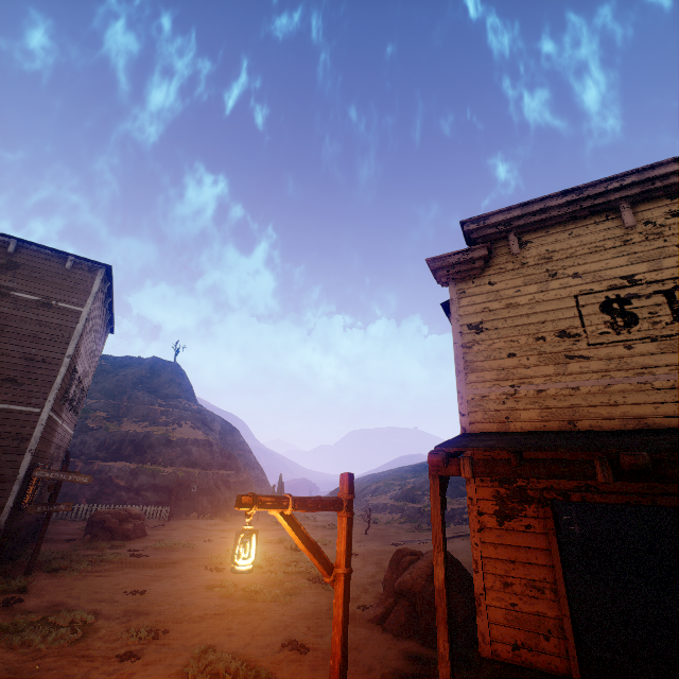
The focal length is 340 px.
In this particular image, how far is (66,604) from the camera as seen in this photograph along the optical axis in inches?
350

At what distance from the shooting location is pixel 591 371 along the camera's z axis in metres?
5.77

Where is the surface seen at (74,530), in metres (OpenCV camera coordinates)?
(-14.96, 10.82, 19.19)

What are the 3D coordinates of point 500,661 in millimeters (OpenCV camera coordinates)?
(2343, 4694, 4949)

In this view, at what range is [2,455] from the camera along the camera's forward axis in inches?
433

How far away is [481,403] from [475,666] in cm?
524

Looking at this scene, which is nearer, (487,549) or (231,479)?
(487,549)

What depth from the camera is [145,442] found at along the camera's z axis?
33094mm

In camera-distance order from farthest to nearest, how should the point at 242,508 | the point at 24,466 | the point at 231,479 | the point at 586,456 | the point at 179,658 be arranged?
the point at 231,479
the point at 24,466
the point at 179,658
the point at 586,456
the point at 242,508

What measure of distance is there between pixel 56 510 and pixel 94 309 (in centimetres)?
791

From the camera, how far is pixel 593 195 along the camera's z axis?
21.7 ft

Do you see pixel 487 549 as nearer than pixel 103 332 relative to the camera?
Yes

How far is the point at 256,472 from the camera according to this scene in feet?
173

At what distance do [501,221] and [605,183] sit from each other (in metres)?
1.87

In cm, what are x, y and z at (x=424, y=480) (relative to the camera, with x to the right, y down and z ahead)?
(1135, 1868, 4512)

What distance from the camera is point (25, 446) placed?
11.3m

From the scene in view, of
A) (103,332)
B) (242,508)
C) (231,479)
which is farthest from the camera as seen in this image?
(231,479)

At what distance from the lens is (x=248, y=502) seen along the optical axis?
3678 mm

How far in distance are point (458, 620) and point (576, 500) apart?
499 cm

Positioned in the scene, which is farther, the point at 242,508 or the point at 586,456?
the point at 586,456

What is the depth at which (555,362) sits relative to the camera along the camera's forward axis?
240 inches

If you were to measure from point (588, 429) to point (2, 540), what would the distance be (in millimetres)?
16219

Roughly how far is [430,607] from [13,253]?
18.1 m
